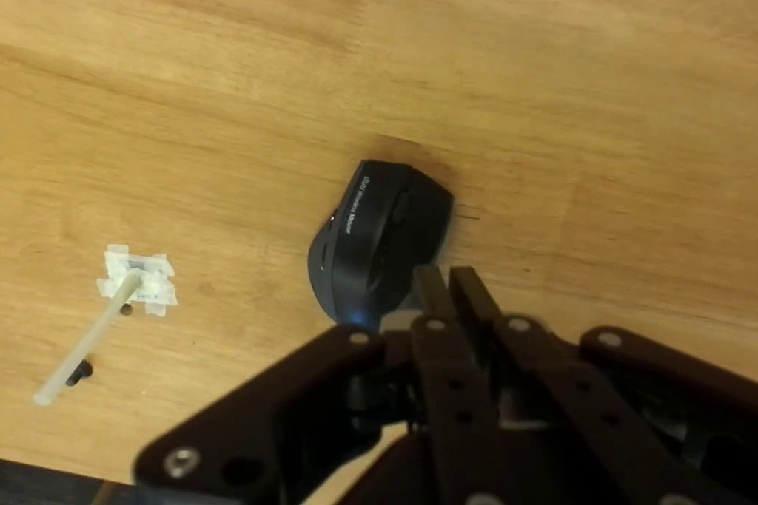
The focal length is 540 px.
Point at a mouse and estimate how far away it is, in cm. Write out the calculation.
Position in the image: (382, 239)
Endpoints: (332, 319), (422, 173)
Apparent span = sqrt((422 - 332)**2 + (319 - 173)**2) = 172 px
Physical span ~ 9.1 cm
Distance = focal length * physical span / apparent span = 540 * 9.1 / 172 = 28.6 cm
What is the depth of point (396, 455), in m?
0.090
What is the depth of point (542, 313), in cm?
31.4
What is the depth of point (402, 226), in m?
0.269
